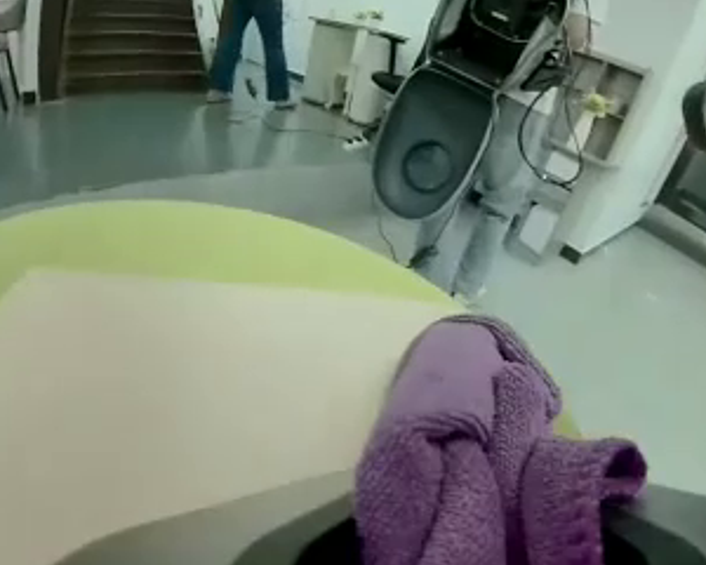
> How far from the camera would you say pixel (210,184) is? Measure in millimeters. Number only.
1589
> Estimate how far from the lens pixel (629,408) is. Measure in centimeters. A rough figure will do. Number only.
112
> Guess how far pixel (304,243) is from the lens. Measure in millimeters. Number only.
353
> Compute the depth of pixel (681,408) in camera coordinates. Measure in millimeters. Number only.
1115
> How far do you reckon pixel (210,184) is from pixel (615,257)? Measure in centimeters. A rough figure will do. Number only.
279
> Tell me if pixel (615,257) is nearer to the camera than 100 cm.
nope
